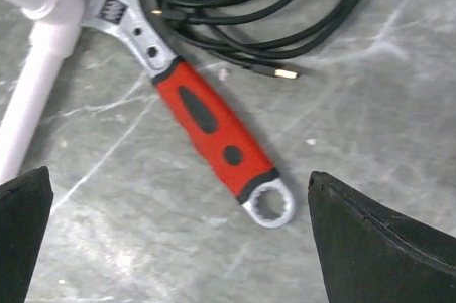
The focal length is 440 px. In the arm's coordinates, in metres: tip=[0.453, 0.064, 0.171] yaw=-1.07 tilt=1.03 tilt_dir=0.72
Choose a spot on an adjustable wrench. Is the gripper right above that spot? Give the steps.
Adjustable wrench: pixel (229, 149)
Going straight down, the gripper lands at: (263, 179)
Offset right in the picture ≈ -0.022 m
Offset up in the picture ≈ 0.019 m
Picture right, in the arm's axes = (cos(yaw), sin(yaw)) = (cos(-1.07), sin(-1.07)) = (0.480, -0.877)
Picture up, in the arm's axes = (-sin(yaw), cos(yaw)) = (0.877, 0.480)
Move = offset right × picture right + offset up × picture up = -0.022 × (0.480, -0.877) + 0.019 × (0.877, 0.480) = (0.006, 0.028) m
Target = tip + move = (0.453, 0.064) + (0.006, 0.028) = (0.459, 0.092) m
Length of the move = √(0.006² + 0.028²) = 0.029 m
Lined up (within 0.02 m)? 0.029 ≥ 0.02, so no
